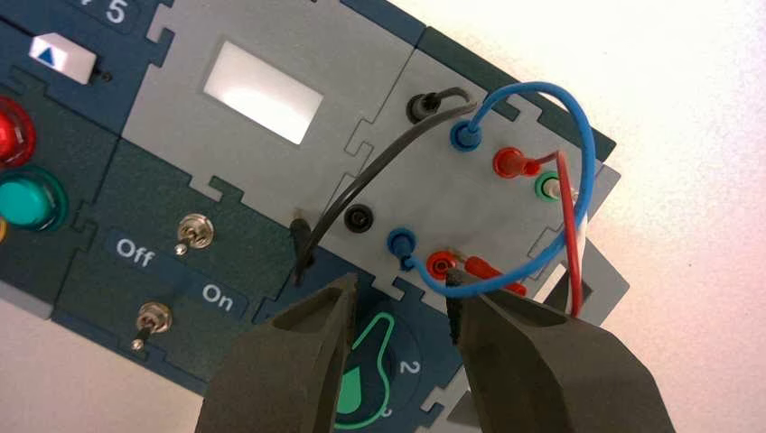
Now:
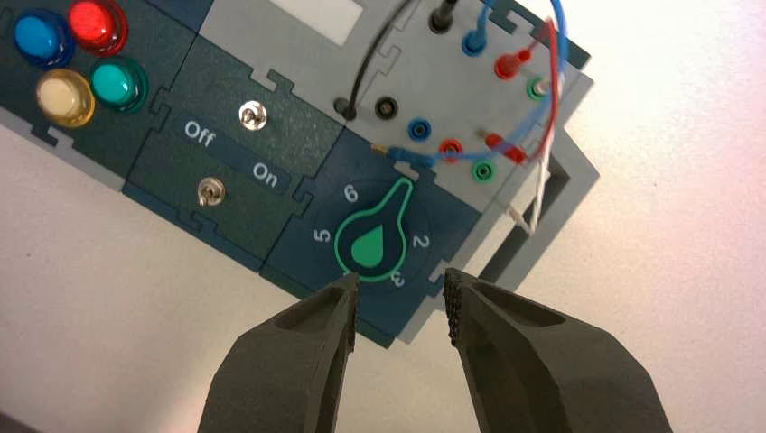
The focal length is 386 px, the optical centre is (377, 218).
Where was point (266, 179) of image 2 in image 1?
[220, 302]
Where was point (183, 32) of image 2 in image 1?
[103, 136]
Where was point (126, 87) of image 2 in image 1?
[40, 204]
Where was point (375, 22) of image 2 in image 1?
[338, 113]
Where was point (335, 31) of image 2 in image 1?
[289, 126]
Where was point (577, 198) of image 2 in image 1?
[602, 314]
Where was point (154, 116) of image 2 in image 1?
[79, 235]
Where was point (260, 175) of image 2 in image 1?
[212, 298]
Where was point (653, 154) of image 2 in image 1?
[690, 224]
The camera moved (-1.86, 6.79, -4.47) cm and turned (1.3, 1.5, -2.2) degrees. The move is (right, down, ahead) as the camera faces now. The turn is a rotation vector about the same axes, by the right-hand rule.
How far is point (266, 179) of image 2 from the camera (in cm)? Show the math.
Match in image 1: (220, 302)
Lens distortion: small
Corrected for the turn = (220, 302) rotated by (-1.3, -1.5, 2.2) degrees = (204, 306)
Shift in y = 306 - 179 = 127 px
Pixels from centre = 306 - 218 = 88 px
Depth = (focal length * move down - pixels from centre * move ahead) / shift = (386 * 6.79 - 88 * (-4.47)) / 127 = (2620.94 - (-393.36)) / 127 = 3014.3 / 127 = 23.7 cm
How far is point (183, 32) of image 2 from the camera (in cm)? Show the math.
Match in image 1: (103, 136)
Lens distortion: small
Corrected for the turn = (103, 136) rotated by (-1.3, -1.5, 2.2) degrees = (92, 133)
Shift in y = 133 - 32 = 101 px
Pixels from centre = 133 - 218 = -85 px
Depth = (focal length * move down - pixels from centre * move ahead) / shift = (386 * 6.79 - (-85) * (-4.47)) / 101 = (2620.94 - 379.95) / 101 = 2240.99 / 101 = 22.2 cm
